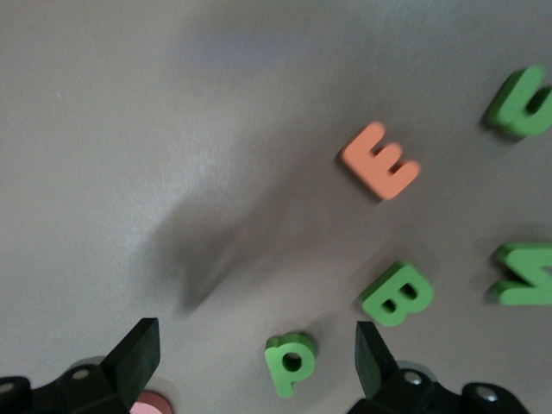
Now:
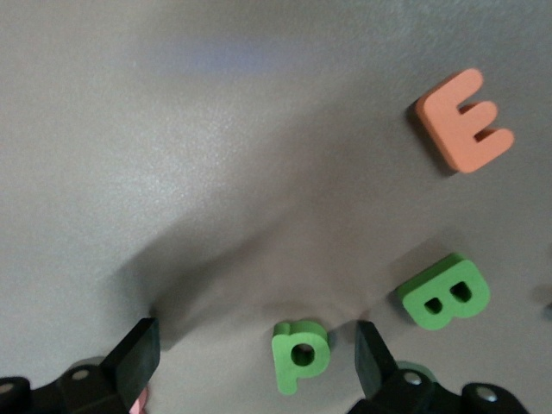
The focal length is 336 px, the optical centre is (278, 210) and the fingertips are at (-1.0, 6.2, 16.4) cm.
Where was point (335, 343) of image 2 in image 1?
[319, 349]
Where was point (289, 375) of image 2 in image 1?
[284, 381]
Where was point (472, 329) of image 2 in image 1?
[426, 321]
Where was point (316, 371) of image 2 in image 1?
[305, 374]
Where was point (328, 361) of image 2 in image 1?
[313, 366]
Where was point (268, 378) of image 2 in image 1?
[267, 382]
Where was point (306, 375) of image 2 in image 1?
[298, 379]
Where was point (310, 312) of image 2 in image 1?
[293, 325]
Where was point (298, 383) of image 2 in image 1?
[293, 386]
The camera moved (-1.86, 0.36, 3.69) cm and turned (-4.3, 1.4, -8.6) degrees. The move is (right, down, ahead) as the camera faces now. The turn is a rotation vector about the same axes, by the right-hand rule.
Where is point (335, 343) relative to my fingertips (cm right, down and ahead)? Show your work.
Match in image 1: (319, 349)
Lens distortion: small
Without the rotation = (319, 349) rotated by (4.3, -1.4, 8.6) degrees = (291, 324)
Parallax in x = 291 - 335 = -44 px
Pixels from centre = 291 - 278 = 13 px
Depth = (focal length * move right - pixels from centre * move ahead) / parallax = (336 * (-1.86) - 13 * 3.69) / (-44) = (-624.96 - 47.97) / (-44) = -672.93 / (-44) = 15.3 cm
Right of the camera = (x - centre x) * depth / focal length = (335 - 278) * 15.3 / 336 = 2.6 cm
Down from the camera = (y - centre y) * depth / focal length = (343 - 210) * 15.3 / 336 = 6.1 cm
From the fingertips = (right, down, depth) - fingertips = (2.6, 6.1, 15.3) - (-1.0, 6.2, 16.4) = (3.6, -0.1, -1.1) cm
Between the fingers? maybe
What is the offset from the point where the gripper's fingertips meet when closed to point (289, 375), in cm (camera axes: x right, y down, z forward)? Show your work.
Match in image 1: (284, 381)
Lens distortion: small
Without the rotation = (284, 381) rotated by (4.3, -1.4, 8.6) degrees = (253, 349)
Parallax in x = 253 - 289 = -36 px
Pixels from centre = 253 - 278 = -25 px
Depth = (focal length * move right - pixels from centre * move ahead) / parallax = (336 * (-1.86) - (-25) * 3.69) / (-36) = (-624.96 - (-92.25)) / (-36) = -532.71 / (-36) = 14.8 cm
Right of the camera = (x - centre x) * depth / focal length = (289 - 278) * 14.8 / 336 = 0.5 cm
Down from the camera = (y - centre y) * depth / focal length = (375 - 210) * 14.8 / 336 = 7.3 cm
From the fingertips = (right, down, depth) - fingertips = (0.5, 7.3, 14.8) - (-1.0, 6.2, 16.4) = (1.5, 1.1, -1.6) cm
Between the fingers? yes
